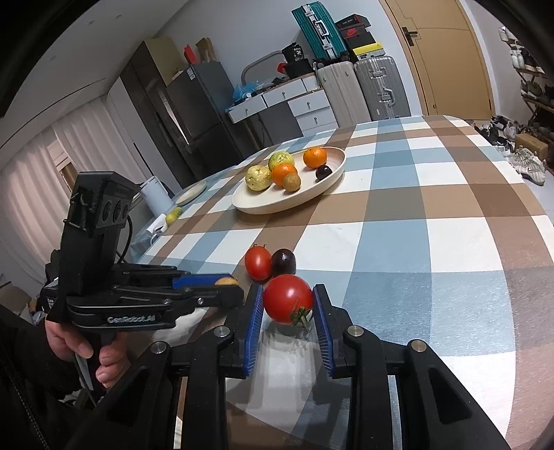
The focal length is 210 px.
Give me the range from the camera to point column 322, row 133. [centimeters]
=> Approximately 70.8 cm.
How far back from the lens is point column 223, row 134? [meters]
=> Approximately 2.546 m.
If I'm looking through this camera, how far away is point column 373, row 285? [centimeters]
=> Approximately 18.0 cm.
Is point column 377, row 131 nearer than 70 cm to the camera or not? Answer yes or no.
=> Yes.
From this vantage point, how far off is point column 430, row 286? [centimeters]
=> Approximately 15.1 cm.
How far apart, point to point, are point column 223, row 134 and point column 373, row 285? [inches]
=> Approximately 115.7 in.
